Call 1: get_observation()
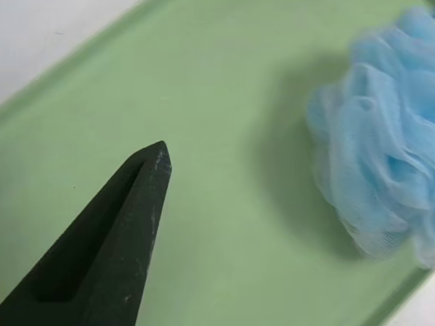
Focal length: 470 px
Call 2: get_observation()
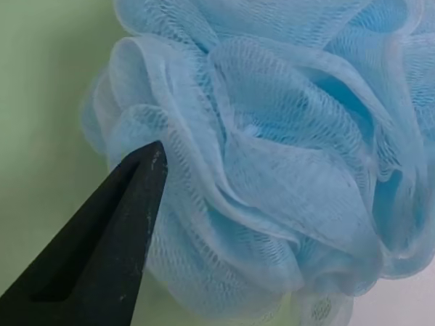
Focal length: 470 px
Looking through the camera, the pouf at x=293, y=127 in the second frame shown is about 12 centimetres away.
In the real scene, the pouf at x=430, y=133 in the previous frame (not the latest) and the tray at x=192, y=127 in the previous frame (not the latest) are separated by 17 centimetres, point to point.
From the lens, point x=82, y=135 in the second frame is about 22 centimetres away.
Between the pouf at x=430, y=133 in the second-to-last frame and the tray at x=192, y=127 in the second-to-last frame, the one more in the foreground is the pouf.
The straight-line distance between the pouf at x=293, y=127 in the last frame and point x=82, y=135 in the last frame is 12 centimetres.
